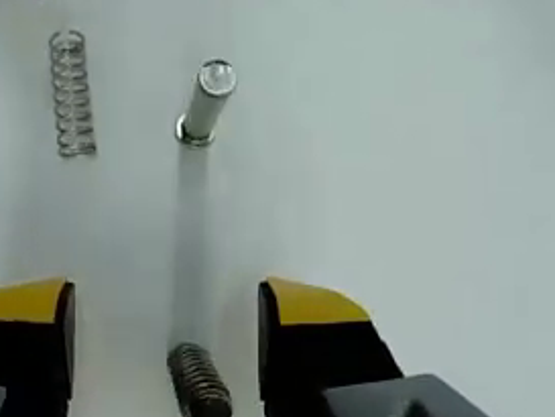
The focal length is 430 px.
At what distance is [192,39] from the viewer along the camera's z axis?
18.0 centimetres

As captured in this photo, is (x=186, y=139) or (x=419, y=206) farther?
(x=419, y=206)

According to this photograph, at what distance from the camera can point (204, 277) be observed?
170 millimetres

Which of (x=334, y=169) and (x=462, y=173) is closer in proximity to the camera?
(x=334, y=169)

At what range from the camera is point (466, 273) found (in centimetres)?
21.1

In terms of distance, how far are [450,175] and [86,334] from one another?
18.4cm

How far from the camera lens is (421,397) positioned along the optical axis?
7.2 cm

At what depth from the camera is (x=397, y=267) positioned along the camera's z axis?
0.649 ft

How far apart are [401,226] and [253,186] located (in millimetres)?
75

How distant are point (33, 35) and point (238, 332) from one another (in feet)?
0.516

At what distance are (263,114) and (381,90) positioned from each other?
2.56 inches

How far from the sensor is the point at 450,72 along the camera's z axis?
0.225 meters

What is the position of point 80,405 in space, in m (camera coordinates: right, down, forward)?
(-0.070, 0.084, 0.149)

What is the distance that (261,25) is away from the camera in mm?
191

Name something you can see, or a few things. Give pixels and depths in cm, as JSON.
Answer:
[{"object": "sprung pin", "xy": [198, 385], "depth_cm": 11.9}, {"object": "bare pin", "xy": [204, 104], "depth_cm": 12.9}]

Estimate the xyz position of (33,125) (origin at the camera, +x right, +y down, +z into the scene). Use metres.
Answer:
(-0.099, -0.032, 0.154)

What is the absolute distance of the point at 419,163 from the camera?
0.685 ft

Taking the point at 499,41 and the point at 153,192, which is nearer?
the point at 153,192
